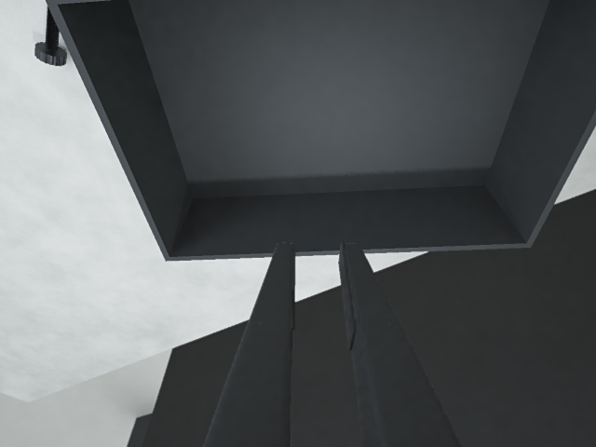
Prompt: What distance separates the bolt at pixel 51,45 from the bin at pixel 339,118? I need it in mm.
Response: Somewhere around 219 mm.

Prompt: What's the distance between the spot at 187,305 and the spot at 235,139? I need it in mm.
Response: About 266 mm, straight-line.

Prompt: Say whether the bin at pixel 339,118 is located less than 200 mm from the camera that shot this. True or false?
Response: false

Prompt: What's the depth of the bolt at pixel 51,45 in this frame? I need it in mm.
Response: It's 243 mm away.

